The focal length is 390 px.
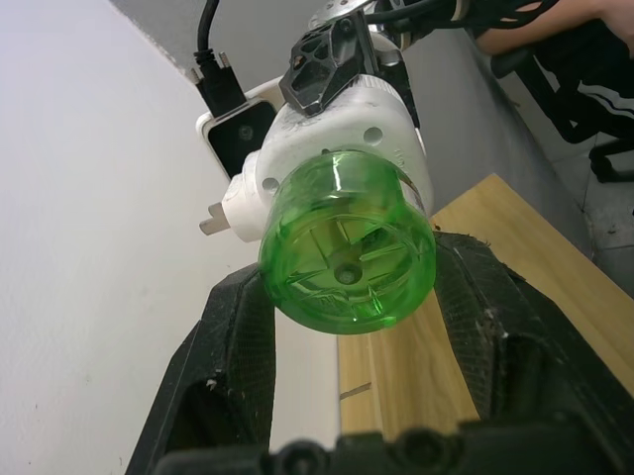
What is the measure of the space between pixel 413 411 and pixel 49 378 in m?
0.325

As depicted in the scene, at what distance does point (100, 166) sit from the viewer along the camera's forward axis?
46.9 centimetres

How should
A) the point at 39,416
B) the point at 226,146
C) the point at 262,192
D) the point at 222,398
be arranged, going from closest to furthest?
the point at 222,398 < the point at 262,192 < the point at 226,146 < the point at 39,416

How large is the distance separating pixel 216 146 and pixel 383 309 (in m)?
0.138

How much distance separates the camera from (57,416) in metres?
0.279

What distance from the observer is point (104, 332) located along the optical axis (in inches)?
13.68

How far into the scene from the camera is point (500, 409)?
0.222ft

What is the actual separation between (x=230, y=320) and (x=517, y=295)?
0.172 ft

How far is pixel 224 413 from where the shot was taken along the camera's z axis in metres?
0.066

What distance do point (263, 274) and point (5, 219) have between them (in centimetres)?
34.4

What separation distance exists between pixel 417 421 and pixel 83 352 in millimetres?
311

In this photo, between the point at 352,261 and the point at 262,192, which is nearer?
the point at 352,261

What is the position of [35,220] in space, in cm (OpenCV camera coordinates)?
(-25.7, -1.5, 35.0)

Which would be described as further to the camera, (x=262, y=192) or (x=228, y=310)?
(x=262, y=192)

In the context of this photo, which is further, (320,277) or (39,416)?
(39,416)

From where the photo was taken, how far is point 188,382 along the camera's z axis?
6.3 cm

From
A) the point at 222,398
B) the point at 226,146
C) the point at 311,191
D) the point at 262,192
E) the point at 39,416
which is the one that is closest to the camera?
the point at 222,398

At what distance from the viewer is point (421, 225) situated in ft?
0.294

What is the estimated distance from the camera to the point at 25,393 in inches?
10.62

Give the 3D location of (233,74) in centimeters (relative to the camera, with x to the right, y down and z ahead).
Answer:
(-4.1, -7.9, 19.0)

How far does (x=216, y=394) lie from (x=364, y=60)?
0.388 feet

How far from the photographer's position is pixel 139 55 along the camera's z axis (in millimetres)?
709

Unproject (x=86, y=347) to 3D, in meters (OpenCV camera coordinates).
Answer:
(-0.195, 0.093, 0.325)
